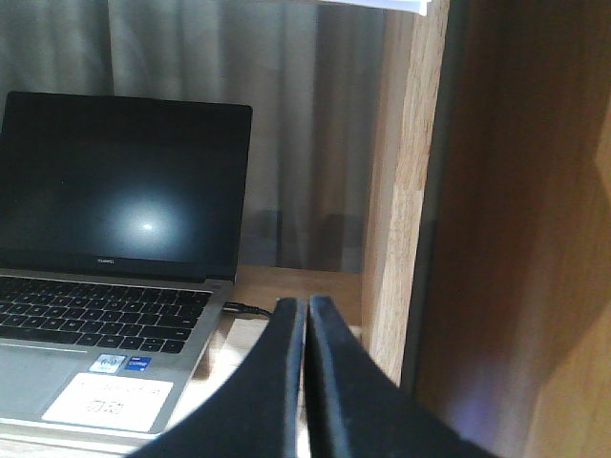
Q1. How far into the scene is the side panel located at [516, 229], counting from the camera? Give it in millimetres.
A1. It's 461 mm away.

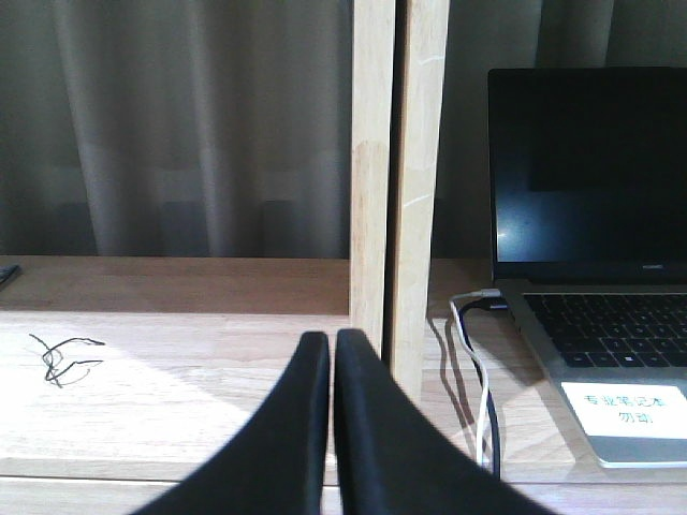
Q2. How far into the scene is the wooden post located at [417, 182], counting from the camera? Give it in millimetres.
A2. It's 260 mm away.

